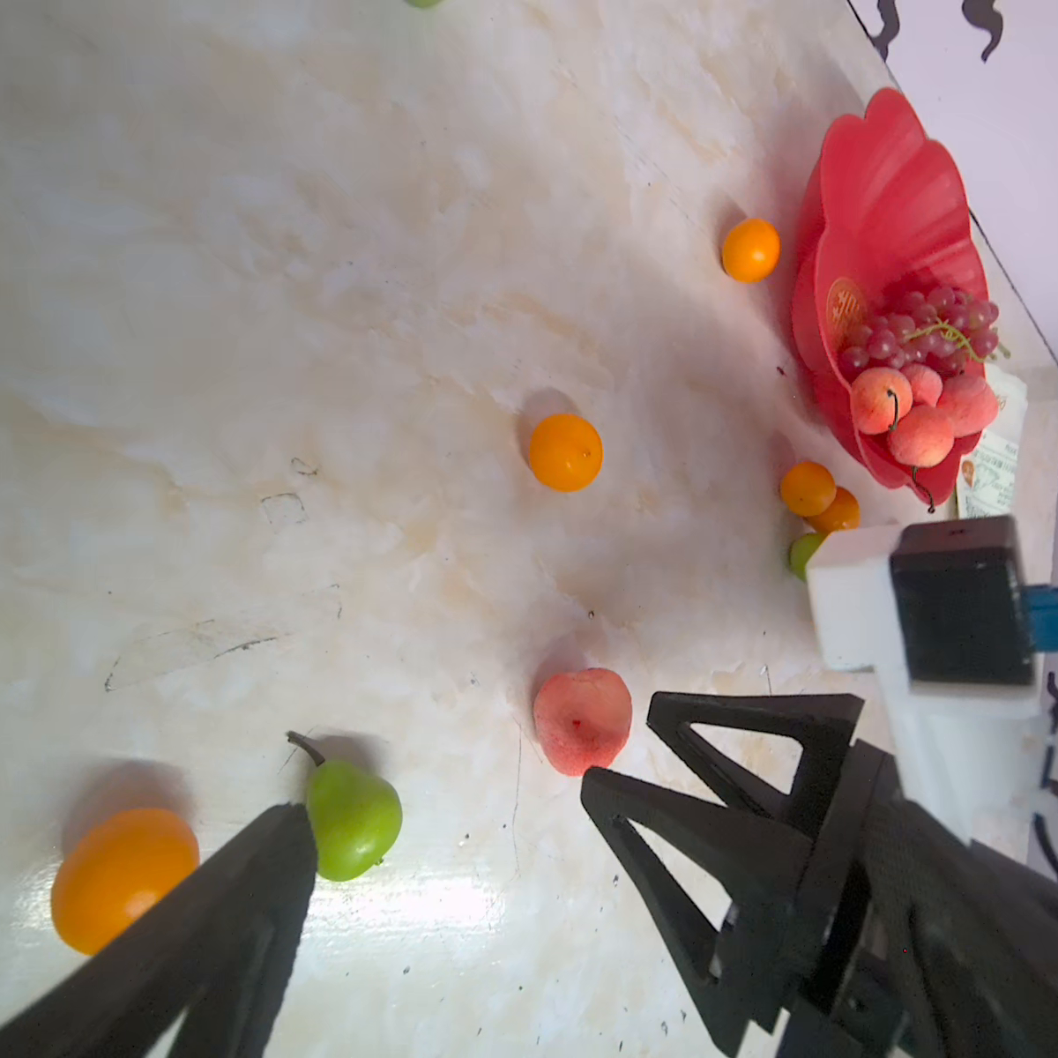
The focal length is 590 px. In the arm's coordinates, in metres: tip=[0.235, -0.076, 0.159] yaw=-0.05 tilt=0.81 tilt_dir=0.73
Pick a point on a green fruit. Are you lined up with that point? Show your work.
Green fruit: at (351, 799)
Where the gripper would land if lowered straight down: (330, 680)
Error right in the picture ≈ 0.003 m
Error up in the picture ≈ -0.033 m
Picture right, in the arm's axes = (cos(yaw), sin(yaw)) = (cos(-0.05), sin(-0.05)) = (0.999, -0.050)
Picture up, in the arm's axes = (-sin(yaw), cos(yaw)) = (0.050, 0.999)
Move = error right × picture right + error up × picture up = 0.003 × (0.999, -0.050) + (-0.033) × (0.050, 0.999) = (0.001, -0.033) m
Target = tip + move = (0.235, -0.076) + (0.001, -0.033) = (0.236, -0.109) m
Length of the move = √(0.001² + (-0.033)²) = 0.033 m
Lined up (within 0.02 m)? 0.033 ≥ 0.02, so no
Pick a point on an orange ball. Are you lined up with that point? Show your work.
Orange ball: at (133, 857)
Where the gripper would land if lowered straight down: (330, 680)
Error right in the picture ≈ -0.055 m
Error up in the picture ≈ -0.033 m
Picture right, in the arm's axes = (cos(yaw), sin(yaw)) = (cos(-0.05), sin(-0.05)) = (0.999, -0.050)
Picture up, in the arm's axes = (-sin(yaw), cos(yaw)) = (0.050, 0.999)
Move = error right × picture right + error up × picture up = -0.055 × (0.999, -0.050) + (-0.033) × (0.050, 0.999) = (-0.057, -0.030) m
Target = tip + move = (0.235, -0.076) + (-0.057, -0.030) = (0.178, -0.106) m
Length of the move = √((-0.057)² + (-0.030)²) = 0.064 m
Lined up (within 0.02 m)? 0.064 ≥ 0.02, so no
